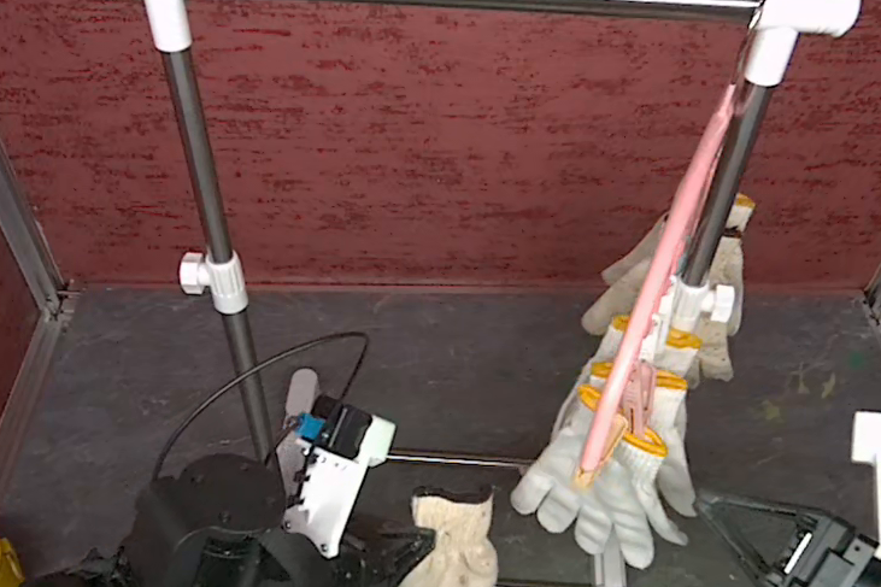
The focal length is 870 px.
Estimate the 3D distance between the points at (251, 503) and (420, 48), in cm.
68.0
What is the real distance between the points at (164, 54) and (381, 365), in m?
0.644
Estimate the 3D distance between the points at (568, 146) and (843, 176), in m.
0.359
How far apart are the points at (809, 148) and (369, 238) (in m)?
0.569
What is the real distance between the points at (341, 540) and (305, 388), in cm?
55.8
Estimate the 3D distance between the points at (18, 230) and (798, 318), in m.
1.065
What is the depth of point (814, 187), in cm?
112.2
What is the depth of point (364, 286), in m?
1.262
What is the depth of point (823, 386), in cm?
113.6
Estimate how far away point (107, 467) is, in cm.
105.3
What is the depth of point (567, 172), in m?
1.103
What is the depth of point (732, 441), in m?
1.081
